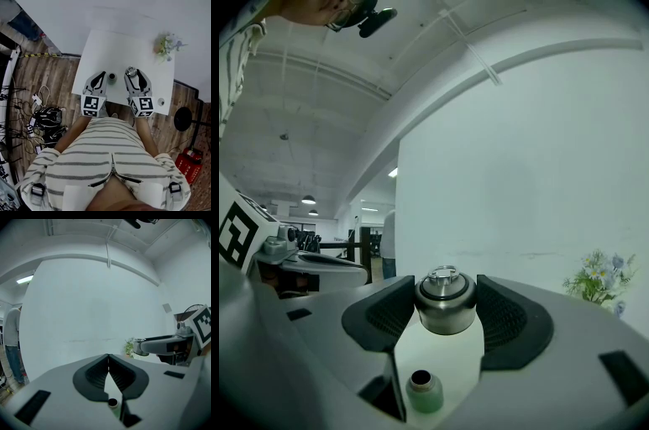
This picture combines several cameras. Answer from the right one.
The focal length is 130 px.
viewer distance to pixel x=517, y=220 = 17.0 in.
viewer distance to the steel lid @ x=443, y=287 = 3.5 in.
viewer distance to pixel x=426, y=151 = 34.8 in.
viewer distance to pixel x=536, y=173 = 15.3 in.
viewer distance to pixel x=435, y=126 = 33.3 in.
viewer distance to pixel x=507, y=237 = 17.8 in.
